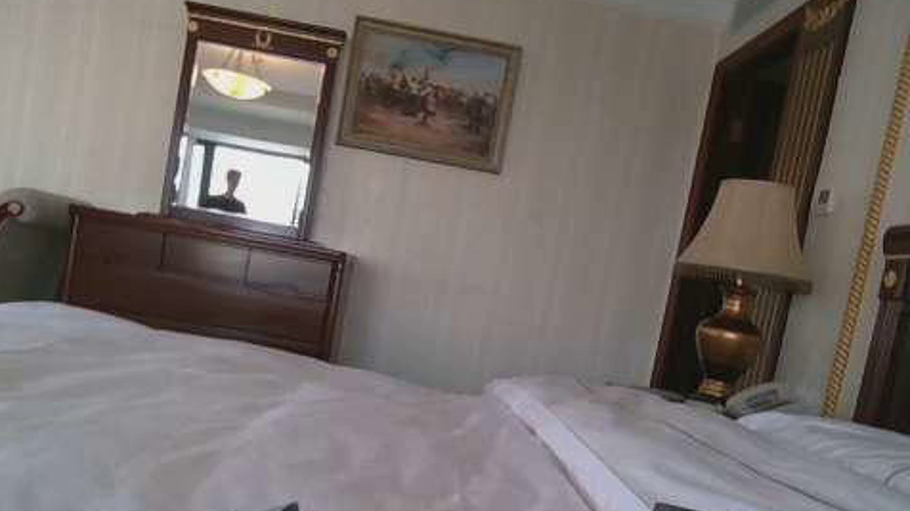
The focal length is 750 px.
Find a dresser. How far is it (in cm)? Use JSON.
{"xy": [176, 274], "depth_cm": 313.1}
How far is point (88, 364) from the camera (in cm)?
108.7
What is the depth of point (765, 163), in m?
3.495
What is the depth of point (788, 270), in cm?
225.2
